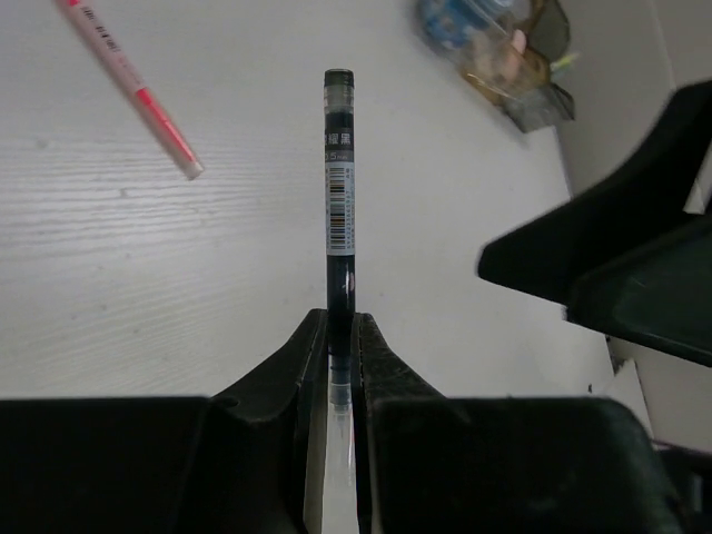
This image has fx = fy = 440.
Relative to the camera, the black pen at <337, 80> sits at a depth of thirteen centimetres.
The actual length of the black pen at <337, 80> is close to ten centimetres.
